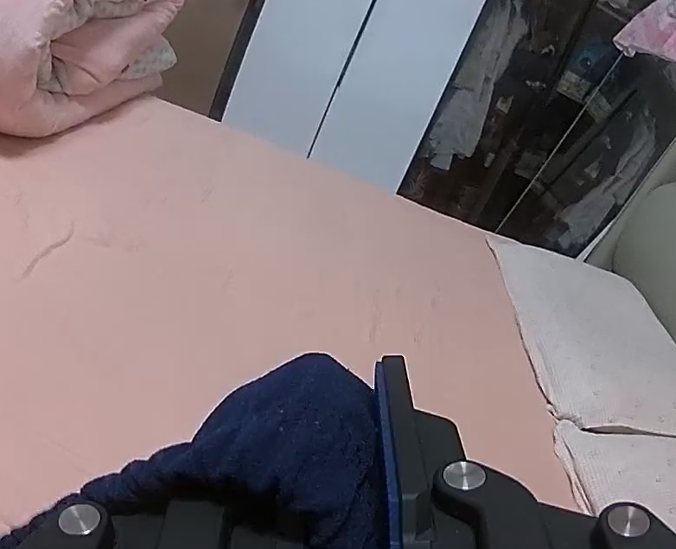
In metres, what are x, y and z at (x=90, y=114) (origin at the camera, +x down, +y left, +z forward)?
(-0.329, 0.527, 1.017)

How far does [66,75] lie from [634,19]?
193.9 cm

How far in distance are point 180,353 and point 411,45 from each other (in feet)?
5.276

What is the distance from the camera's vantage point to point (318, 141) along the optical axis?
6.745 feet

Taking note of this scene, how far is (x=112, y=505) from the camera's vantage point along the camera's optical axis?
0.077m

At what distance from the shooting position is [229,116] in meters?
2.046

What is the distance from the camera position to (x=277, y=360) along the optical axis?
67.7 centimetres

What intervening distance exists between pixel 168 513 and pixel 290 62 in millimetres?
2029

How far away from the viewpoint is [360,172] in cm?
209.7

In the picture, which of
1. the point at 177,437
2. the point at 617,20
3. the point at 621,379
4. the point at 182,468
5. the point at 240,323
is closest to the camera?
the point at 182,468

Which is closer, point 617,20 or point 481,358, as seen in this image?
point 481,358

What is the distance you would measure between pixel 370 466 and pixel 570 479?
2.339ft

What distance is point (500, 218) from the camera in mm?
2176

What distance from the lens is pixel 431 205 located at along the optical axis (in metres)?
2.185

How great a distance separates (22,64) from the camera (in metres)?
0.705

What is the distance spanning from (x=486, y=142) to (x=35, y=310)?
1.827 m

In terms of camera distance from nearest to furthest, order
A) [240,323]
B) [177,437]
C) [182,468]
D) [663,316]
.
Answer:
[182,468]
[177,437]
[240,323]
[663,316]

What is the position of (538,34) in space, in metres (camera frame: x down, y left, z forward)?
(-0.906, -0.762, 1.797)

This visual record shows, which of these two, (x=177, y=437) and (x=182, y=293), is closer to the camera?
(x=177, y=437)

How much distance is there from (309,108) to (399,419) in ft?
6.626

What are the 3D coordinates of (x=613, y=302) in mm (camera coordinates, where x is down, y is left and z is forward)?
(72, -631, 1124)

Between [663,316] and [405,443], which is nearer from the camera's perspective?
[405,443]

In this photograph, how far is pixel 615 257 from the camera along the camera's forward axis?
1.383 m
